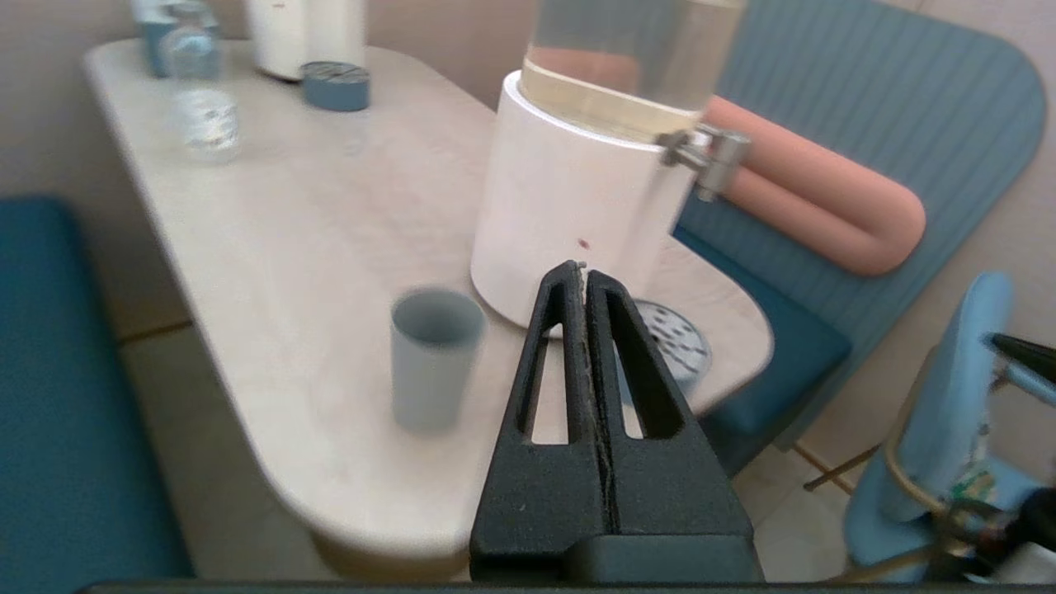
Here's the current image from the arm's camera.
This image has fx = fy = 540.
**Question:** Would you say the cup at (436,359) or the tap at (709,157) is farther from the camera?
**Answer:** the tap

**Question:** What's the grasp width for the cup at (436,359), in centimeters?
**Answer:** approximately 6.8cm

